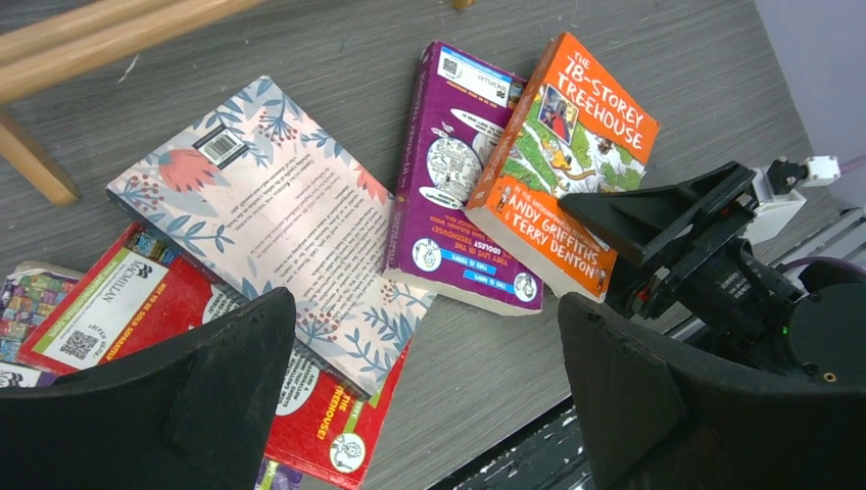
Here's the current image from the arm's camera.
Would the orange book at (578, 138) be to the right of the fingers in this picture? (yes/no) yes
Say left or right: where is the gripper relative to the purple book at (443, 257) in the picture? left
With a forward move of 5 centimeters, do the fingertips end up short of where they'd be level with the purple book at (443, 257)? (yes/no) yes
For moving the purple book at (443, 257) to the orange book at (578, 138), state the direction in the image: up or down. up
